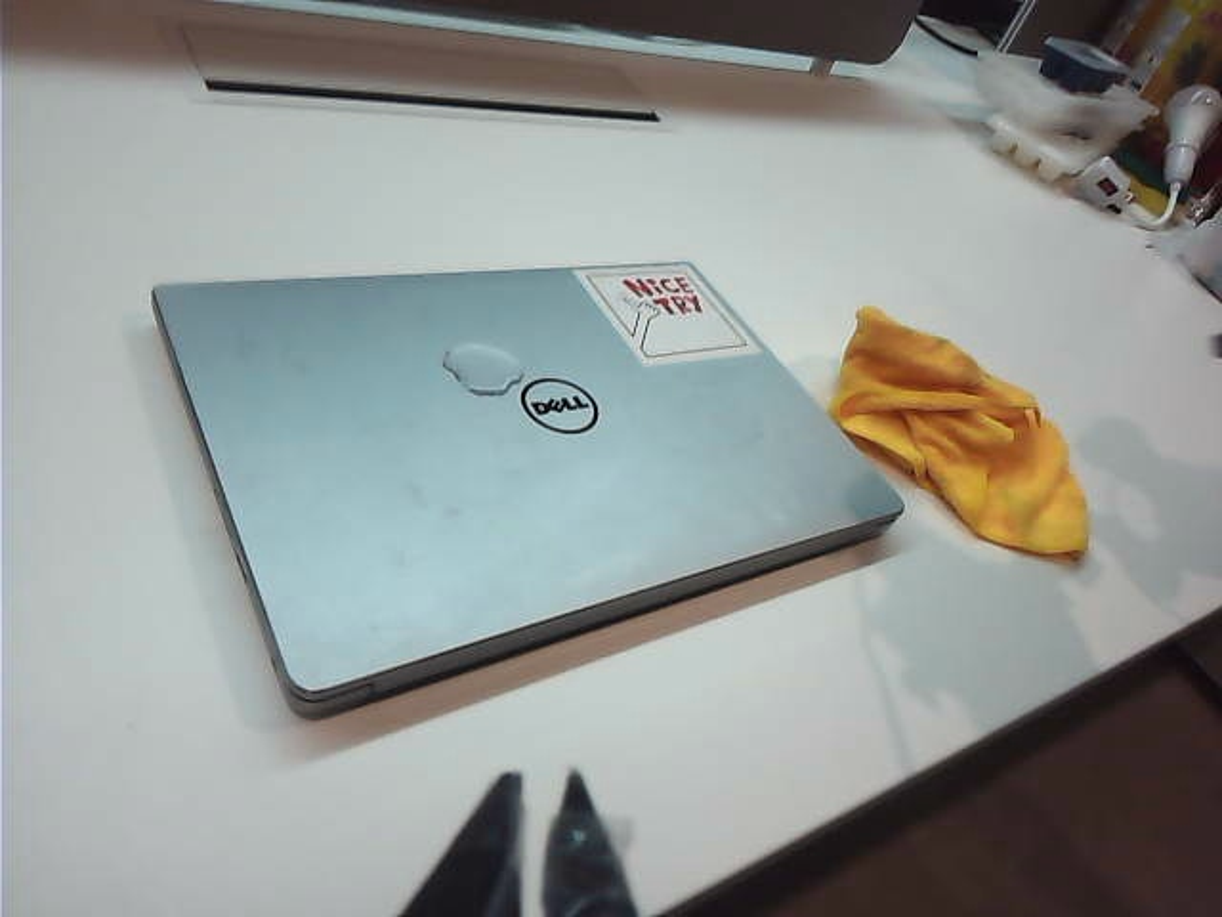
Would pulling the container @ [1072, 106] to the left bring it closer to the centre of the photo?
yes

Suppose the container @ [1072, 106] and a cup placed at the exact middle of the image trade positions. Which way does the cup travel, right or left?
right

